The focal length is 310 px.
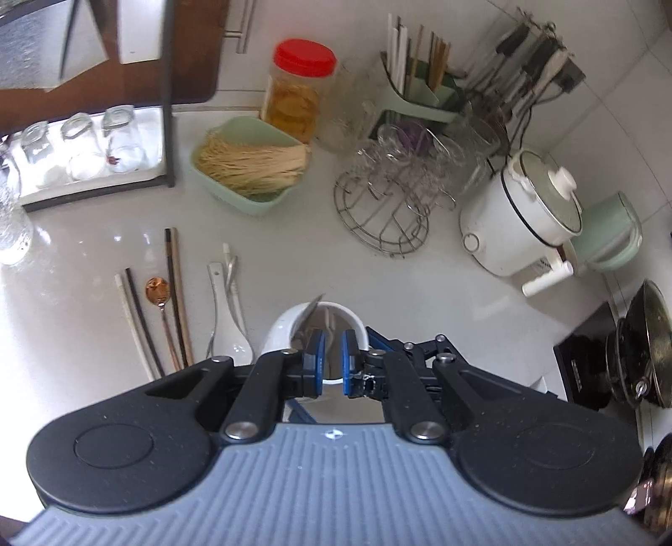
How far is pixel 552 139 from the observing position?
82.8 centimetres

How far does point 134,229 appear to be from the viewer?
34.6cm

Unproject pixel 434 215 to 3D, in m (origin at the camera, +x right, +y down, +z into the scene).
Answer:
(0.180, -0.090, 0.548)

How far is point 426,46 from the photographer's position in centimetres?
43.4

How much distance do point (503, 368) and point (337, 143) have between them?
1.558 feet

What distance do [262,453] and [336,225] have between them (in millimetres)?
416

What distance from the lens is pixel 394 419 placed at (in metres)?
0.07

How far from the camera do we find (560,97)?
0.63m

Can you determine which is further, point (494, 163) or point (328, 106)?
point (494, 163)

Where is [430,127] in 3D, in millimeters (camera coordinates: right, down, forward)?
(167, -242, 500)

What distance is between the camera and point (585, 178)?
2.627 feet

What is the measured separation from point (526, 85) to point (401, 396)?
63.4 centimetres

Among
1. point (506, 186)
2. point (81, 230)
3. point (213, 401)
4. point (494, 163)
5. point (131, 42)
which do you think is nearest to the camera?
point (213, 401)

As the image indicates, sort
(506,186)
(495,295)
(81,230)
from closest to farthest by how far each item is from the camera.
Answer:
1. (81,230)
2. (506,186)
3. (495,295)

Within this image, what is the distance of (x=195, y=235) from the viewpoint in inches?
14.72

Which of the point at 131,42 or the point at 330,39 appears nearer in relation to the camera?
the point at 131,42

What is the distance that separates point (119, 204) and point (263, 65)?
1.012 ft

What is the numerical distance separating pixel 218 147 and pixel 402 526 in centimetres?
43.1

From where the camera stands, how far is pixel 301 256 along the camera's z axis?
415 mm

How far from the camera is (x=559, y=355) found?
1.676 feet

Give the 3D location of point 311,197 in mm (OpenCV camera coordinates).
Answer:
(-35, -103, 467)

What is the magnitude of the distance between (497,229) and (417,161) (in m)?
0.17

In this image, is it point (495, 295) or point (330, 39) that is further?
point (495, 295)
